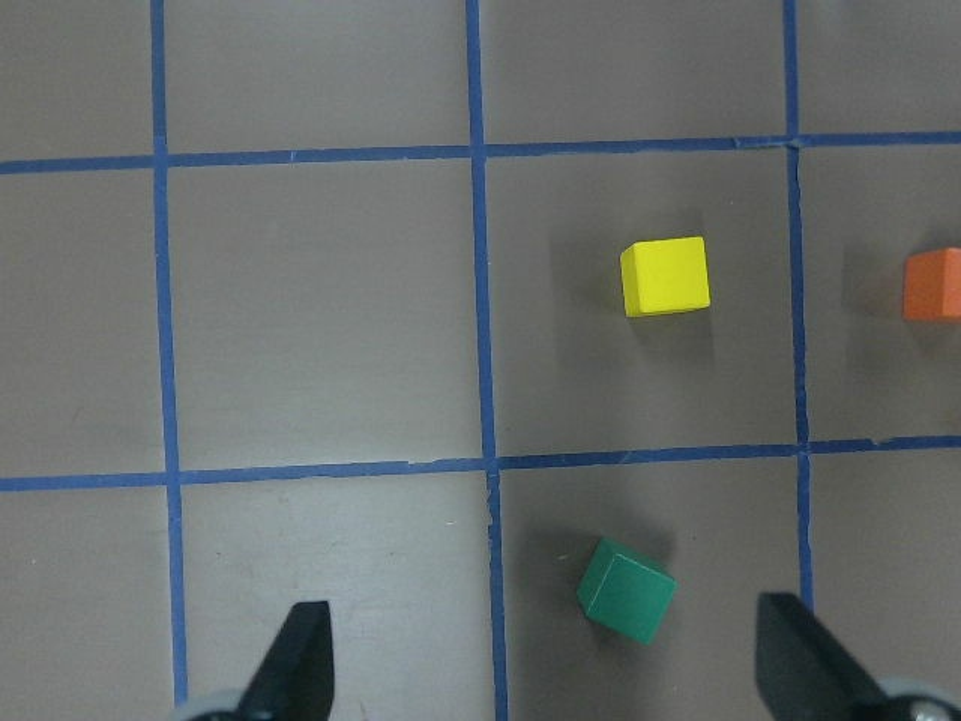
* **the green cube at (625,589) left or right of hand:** Right.
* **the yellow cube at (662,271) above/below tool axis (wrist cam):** 84 mm up.
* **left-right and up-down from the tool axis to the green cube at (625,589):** 82 mm right, 135 mm down.
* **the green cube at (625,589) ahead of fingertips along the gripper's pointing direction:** 308 mm.
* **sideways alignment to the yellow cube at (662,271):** 109 mm right.
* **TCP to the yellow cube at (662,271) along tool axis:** 336 mm.
